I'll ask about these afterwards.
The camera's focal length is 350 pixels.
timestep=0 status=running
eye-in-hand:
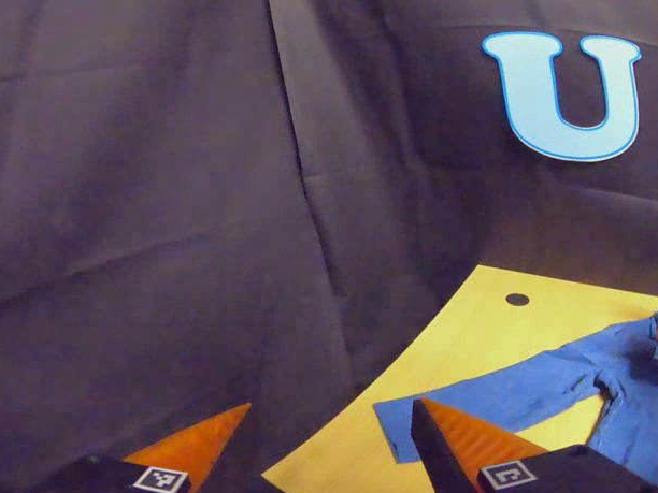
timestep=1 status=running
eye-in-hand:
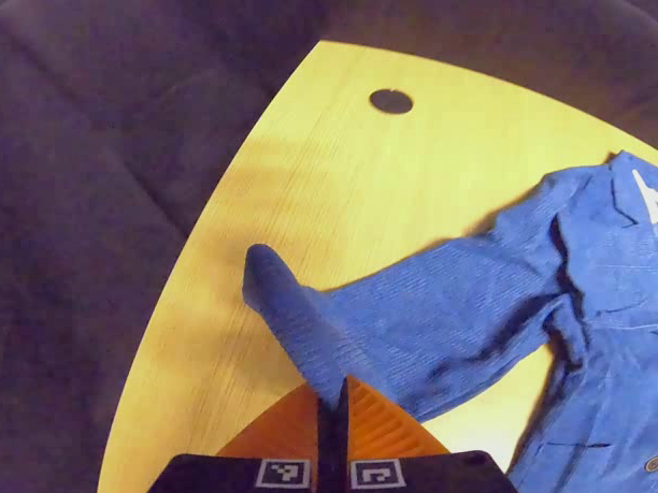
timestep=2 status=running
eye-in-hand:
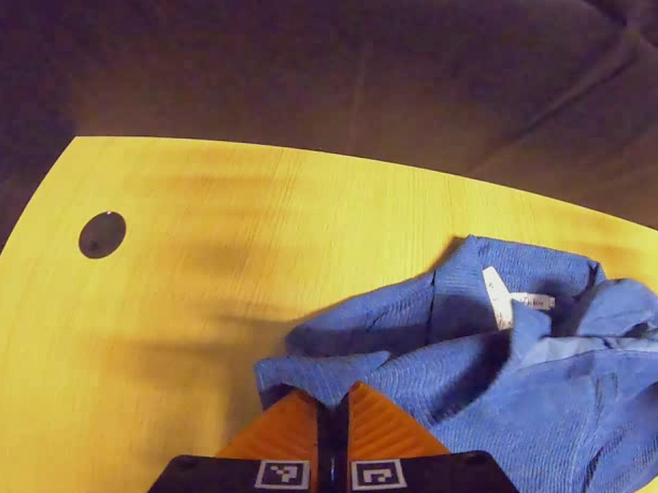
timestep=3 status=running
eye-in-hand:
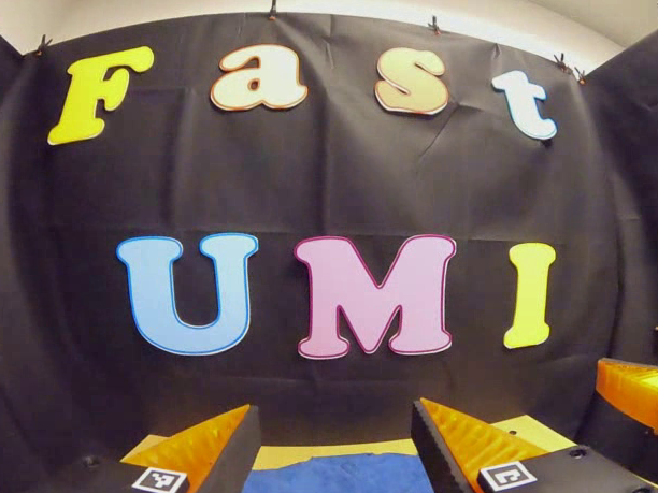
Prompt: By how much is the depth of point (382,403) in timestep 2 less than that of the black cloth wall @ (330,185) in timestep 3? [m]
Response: 0.652 meters

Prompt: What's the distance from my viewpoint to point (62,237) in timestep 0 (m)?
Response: ~0.455 meters

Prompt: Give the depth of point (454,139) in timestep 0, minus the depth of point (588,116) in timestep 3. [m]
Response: -0.160 meters

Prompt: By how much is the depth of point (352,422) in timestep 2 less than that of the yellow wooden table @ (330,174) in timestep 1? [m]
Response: 0.258 meters

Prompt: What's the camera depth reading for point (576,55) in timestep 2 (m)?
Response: ~0.130 meters

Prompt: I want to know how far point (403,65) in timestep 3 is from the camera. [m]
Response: ~0.796 meters

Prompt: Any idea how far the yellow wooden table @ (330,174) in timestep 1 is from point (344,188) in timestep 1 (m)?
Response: ~0.025 meters

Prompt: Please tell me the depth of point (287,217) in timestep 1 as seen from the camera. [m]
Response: ~0.330 meters

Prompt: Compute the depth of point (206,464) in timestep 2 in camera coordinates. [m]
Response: ~0.065 meters

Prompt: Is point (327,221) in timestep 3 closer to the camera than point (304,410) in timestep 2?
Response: no

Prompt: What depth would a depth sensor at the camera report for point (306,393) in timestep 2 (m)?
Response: ~0.119 meters

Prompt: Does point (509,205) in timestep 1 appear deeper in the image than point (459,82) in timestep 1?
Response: no

